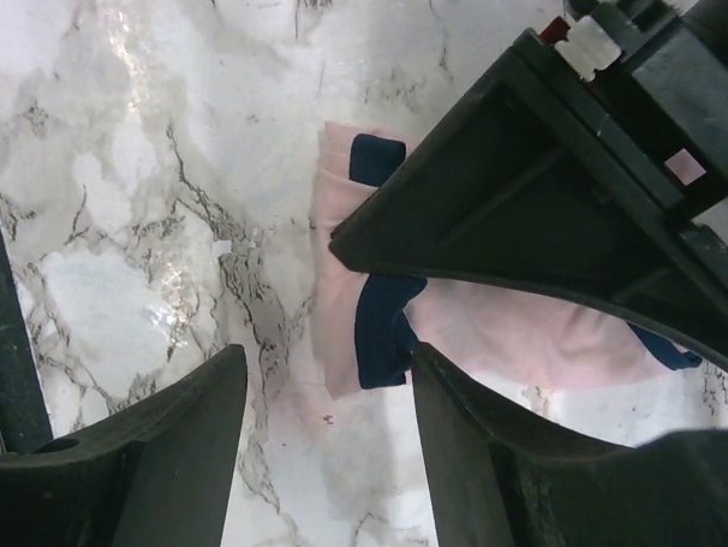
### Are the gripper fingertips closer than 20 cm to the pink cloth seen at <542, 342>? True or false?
True

